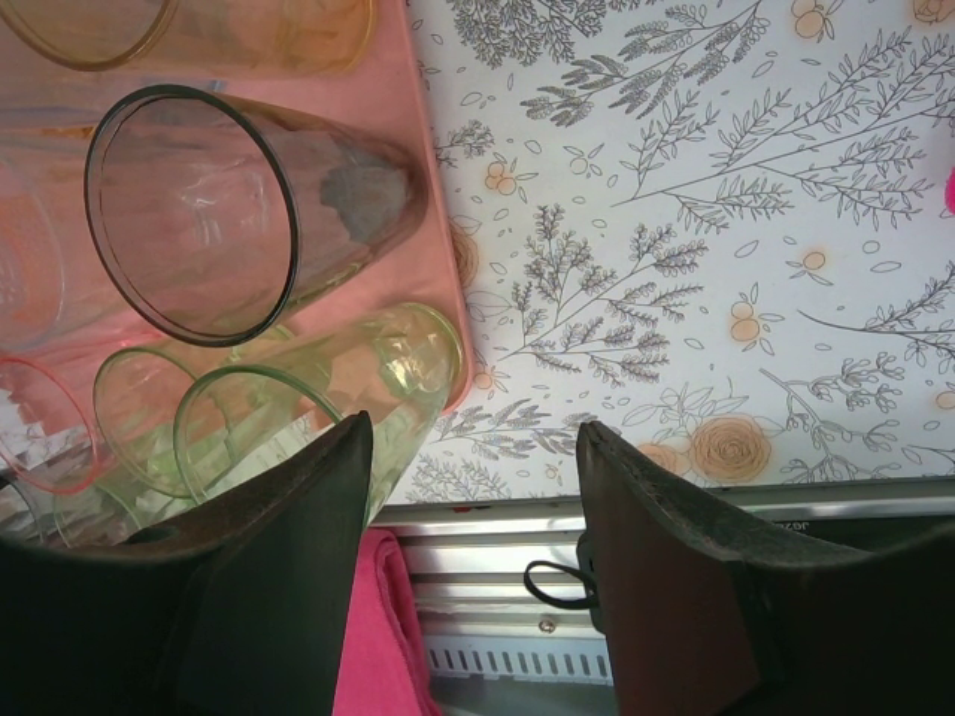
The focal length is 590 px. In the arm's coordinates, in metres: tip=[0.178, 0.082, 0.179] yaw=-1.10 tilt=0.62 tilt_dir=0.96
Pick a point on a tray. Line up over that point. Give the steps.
Tray: pixel (376, 97)
Going straight down, the gripper lands at: (584, 292)
Error right in the image ≈ -0.108 m
Error up in the image ≈ 0.094 m
Image right, in the arm's axes = (cos(yaw), sin(yaw)) = (cos(-1.10), sin(-1.10)) = (0.454, -0.891)
Image up, in the arm's axes = (-sin(yaw), cos(yaw)) = (0.891, 0.454)
Move = error right × image right + error up × image up = -0.108 × (0.454, -0.891) + 0.094 × (0.891, 0.454) = (0.035, 0.139) m
Goal = tip + move = (0.178, 0.082) + (0.035, 0.139) = (0.213, 0.221) m
Distance to move = √(0.035² + 0.139²) = 0.143 m
Lined up already (within 0.02 m)? 0.143 ≥ 0.02, so no
